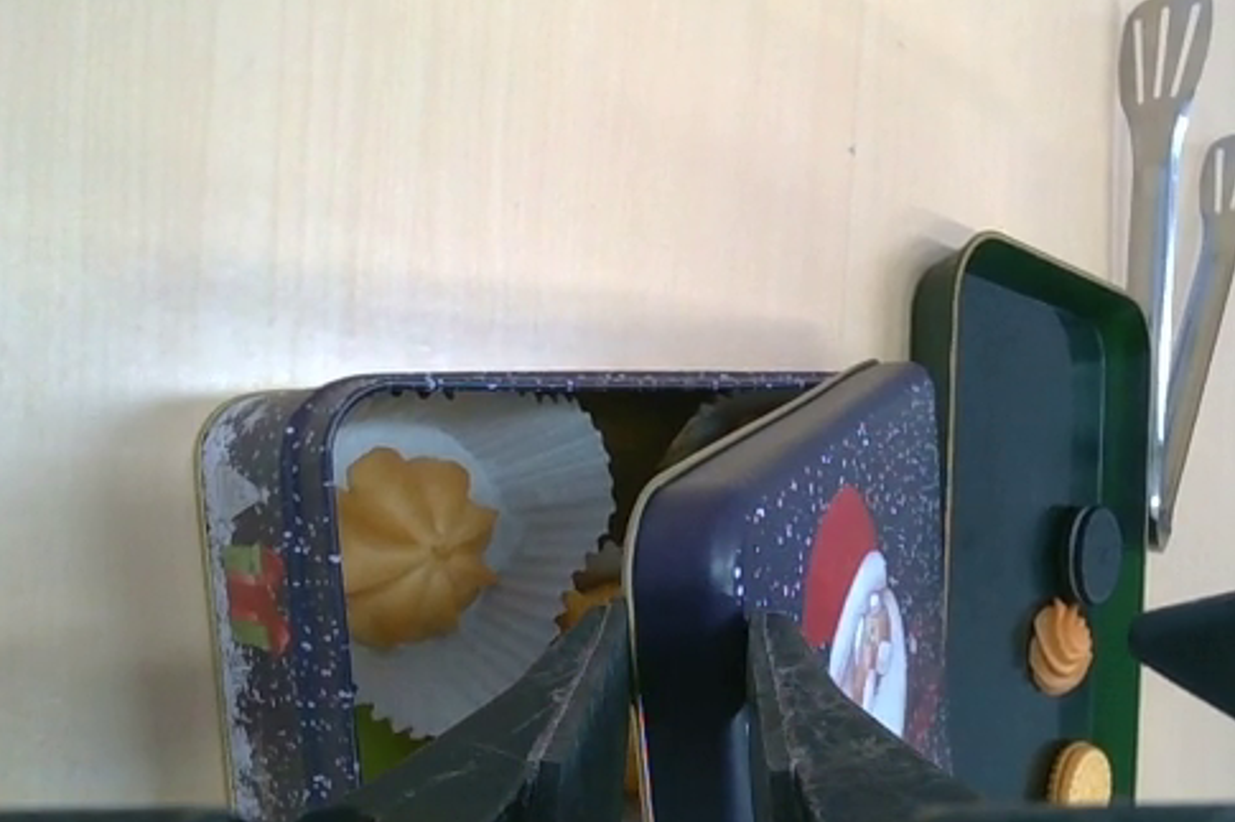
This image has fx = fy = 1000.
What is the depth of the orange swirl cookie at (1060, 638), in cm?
44.6
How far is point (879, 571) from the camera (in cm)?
22.5
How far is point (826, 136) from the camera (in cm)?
32.8
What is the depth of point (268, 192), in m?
0.20
